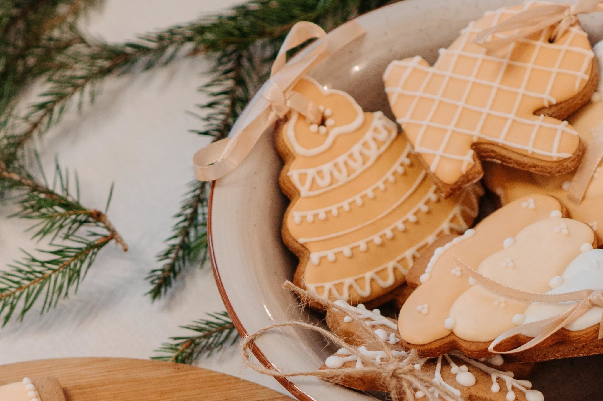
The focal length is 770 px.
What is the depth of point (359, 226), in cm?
30.8
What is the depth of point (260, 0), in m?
0.387
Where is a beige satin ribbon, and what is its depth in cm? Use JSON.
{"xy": [275, 98], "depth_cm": 30.9}
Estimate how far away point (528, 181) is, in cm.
31.3
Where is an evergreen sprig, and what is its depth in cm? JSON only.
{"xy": [200, 339], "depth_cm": 35.5}
